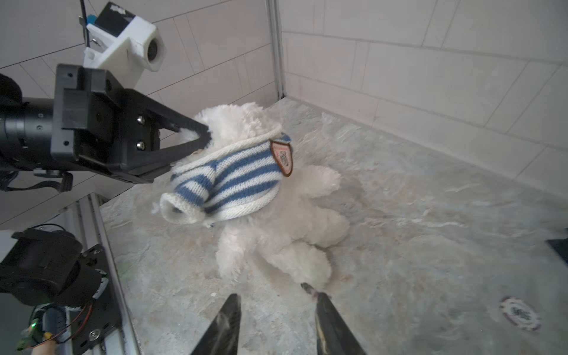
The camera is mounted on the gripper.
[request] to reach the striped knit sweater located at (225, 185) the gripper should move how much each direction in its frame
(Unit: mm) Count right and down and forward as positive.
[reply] -40, -14, 95
